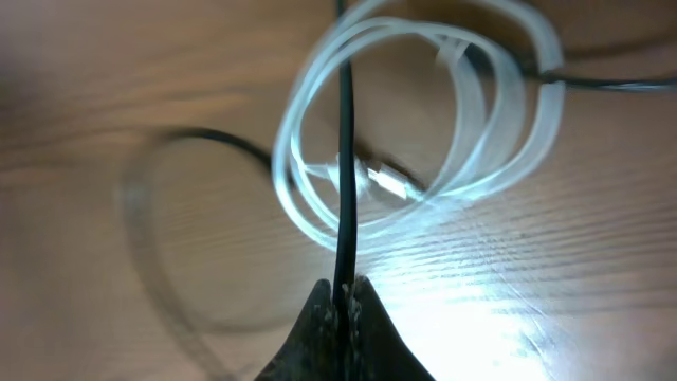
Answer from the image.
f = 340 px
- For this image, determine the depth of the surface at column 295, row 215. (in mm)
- approx. 221 millimetres
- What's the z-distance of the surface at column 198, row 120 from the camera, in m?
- approx. 0.228 metres
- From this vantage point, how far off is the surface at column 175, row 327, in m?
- approx. 0.273 metres
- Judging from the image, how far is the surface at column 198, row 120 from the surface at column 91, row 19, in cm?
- approx. 10.8 centimetres
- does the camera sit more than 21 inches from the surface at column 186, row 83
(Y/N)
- N
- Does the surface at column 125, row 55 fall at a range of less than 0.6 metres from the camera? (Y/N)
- Y
